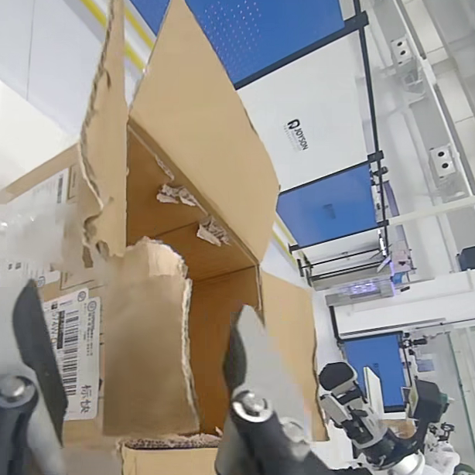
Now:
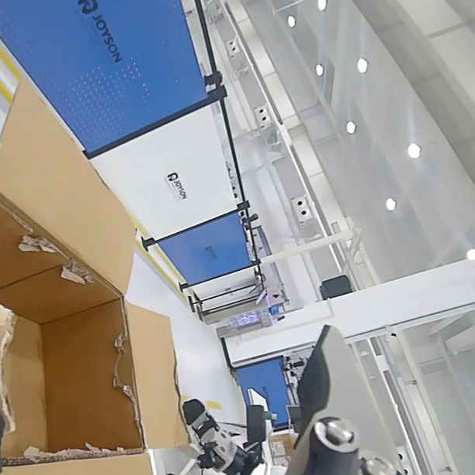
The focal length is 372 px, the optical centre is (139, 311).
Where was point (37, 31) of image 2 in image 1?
out of view
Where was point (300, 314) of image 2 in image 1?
[429, 286]
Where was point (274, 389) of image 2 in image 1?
[387, 367]
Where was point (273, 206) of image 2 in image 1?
[406, 158]
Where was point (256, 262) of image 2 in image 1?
[383, 224]
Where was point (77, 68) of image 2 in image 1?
[194, 4]
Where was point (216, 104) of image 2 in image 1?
[354, 35]
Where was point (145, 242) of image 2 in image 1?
hidden
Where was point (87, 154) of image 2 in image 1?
hidden
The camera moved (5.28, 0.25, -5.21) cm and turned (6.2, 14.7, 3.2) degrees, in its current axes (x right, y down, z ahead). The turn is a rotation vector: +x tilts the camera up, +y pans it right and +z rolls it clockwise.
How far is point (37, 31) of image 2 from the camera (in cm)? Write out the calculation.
In image 1: out of view, so can't triangulate
Estimated depth ≈ 187.9 cm
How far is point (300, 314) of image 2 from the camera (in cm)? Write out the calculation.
In image 1: (429, 286)
Lens distortion: too large to triangulate
Estimated depth ≈ 647.1 cm
